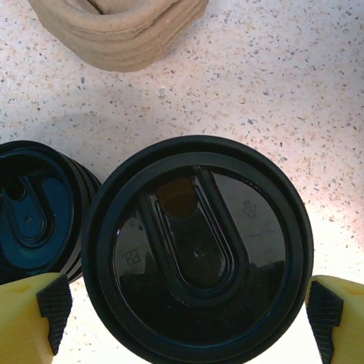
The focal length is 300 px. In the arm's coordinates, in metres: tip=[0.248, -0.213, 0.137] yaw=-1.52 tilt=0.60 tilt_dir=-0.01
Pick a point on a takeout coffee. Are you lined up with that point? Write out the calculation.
Takeout coffee: at (197, 250)
Where the gripper would land, going straight down: (184, 281)
Gap right in the picture: about 0.005 m
Gap up in the picture: about 0.011 m
Picture right, in the arm's axes = (cos(yaw), sin(yaw)) = (cos(-1.52), sin(-1.52)) = (0.051, -0.999)
Picture up, in the arm's axes = (-sin(yaw), cos(yaw)) = (0.999, 0.051)
Move = gap right * picture right + gap up * picture up = 0.005 * (0.051, -0.999) + 0.011 * (0.999, 0.051) = (0.011, -0.004) m
New position = tip + move = (0.248, -0.213) + (0.011, -0.004) = (0.259, -0.217) m
Distance to move = sqrt(0.011^2 + (-0.004)^2) = 0.012 m
Lined up (within 0.02 m)? 0.012 < 0.02, so yes
